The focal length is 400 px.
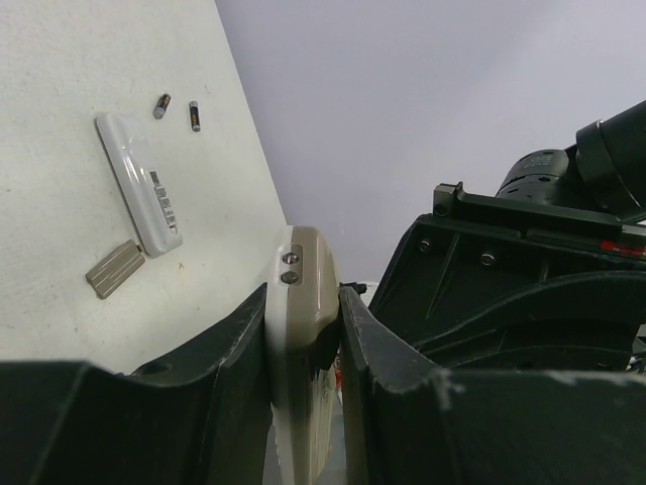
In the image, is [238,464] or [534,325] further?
[534,325]

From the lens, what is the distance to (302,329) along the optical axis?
105 millimetres

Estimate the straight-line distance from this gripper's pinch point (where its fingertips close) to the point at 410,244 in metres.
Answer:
0.067

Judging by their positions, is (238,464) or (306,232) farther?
(306,232)

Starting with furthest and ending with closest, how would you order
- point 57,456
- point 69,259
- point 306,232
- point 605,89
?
point 605,89 > point 69,259 > point 306,232 > point 57,456

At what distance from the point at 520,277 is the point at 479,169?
0.655 meters

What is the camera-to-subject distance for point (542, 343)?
0.170 m

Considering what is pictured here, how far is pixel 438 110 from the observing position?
753 millimetres

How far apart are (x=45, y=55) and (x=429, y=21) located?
2.096 ft

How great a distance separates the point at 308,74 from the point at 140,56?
399 millimetres

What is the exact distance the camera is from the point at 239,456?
0.272ft

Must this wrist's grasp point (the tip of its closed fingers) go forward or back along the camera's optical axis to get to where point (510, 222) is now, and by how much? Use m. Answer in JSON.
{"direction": "forward", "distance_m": 0.038}

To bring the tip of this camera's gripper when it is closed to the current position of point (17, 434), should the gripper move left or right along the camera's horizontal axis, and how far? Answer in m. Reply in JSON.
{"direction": "left", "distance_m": 0.018}

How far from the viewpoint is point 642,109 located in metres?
0.206

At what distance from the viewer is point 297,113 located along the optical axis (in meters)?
0.793

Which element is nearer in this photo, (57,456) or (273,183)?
(57,456)

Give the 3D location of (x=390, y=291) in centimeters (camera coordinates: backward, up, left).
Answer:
(-18.0, -2.0, -3.1)

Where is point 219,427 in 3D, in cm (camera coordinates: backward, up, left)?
(-6.7, -3.1, 1.7)

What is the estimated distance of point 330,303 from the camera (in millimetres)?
116

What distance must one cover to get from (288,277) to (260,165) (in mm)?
663

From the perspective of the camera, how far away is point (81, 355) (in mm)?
270

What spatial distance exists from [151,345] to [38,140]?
18.0 centimetres

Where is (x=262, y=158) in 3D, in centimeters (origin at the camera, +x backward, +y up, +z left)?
(-77.5, 17.4, 11.3)

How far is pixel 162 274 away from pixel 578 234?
0.338m

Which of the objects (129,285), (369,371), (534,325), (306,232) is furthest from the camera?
(129,285)

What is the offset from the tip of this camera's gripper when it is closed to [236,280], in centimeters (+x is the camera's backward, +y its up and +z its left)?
(-38.4, -2.7, 10.8)

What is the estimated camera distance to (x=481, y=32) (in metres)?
0.709
